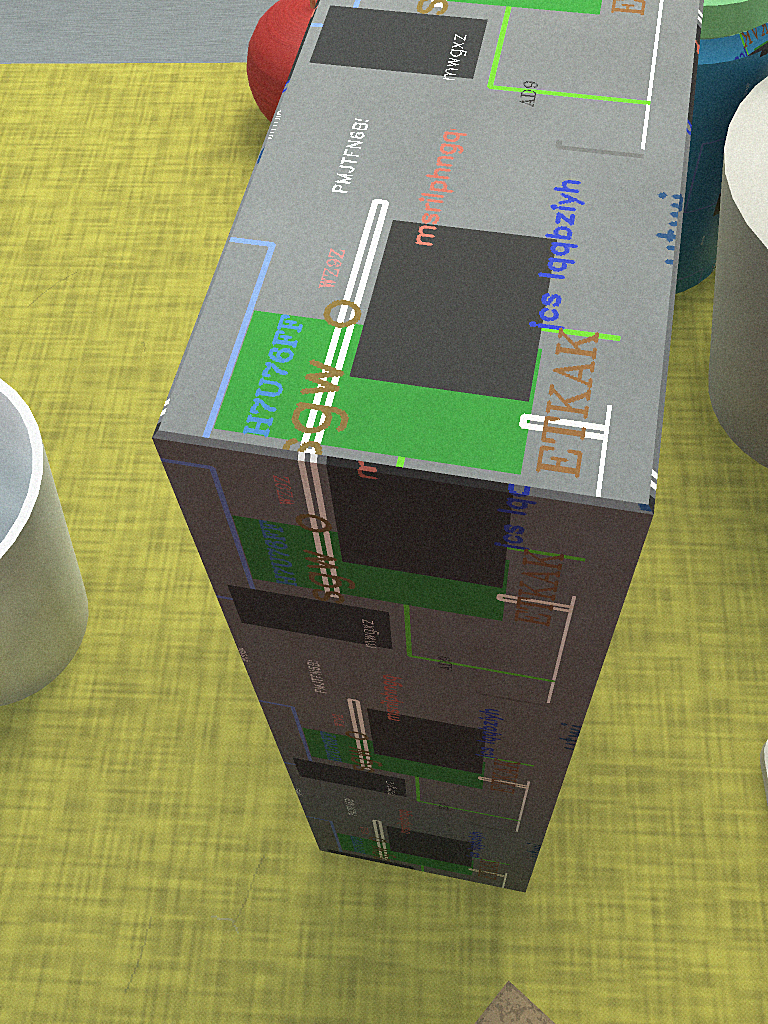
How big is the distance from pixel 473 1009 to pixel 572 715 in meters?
0.158

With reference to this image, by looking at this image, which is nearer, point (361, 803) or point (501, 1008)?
point (501, 1008)

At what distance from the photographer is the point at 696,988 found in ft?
1.012

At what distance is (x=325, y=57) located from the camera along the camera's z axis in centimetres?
17.3

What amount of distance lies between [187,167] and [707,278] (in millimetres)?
233

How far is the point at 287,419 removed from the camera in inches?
5.43

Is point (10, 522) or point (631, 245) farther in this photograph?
point (10, 522)

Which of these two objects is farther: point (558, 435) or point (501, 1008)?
point (501, 1008)

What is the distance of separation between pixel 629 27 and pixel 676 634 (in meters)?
0.231

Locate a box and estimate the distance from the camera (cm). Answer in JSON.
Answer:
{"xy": [440, 405], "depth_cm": 13.8}

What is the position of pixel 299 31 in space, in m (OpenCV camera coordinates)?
(-0.035, -0.197, 0.444)

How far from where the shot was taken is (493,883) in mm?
321

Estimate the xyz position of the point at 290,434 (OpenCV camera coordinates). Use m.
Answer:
(-0.012, -0.010, 0.137)

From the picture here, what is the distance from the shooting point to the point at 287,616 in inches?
7.06

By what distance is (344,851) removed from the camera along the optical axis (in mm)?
326

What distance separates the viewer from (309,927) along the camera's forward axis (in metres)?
0.321

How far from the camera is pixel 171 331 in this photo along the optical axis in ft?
1.443

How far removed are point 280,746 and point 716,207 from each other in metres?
0.265
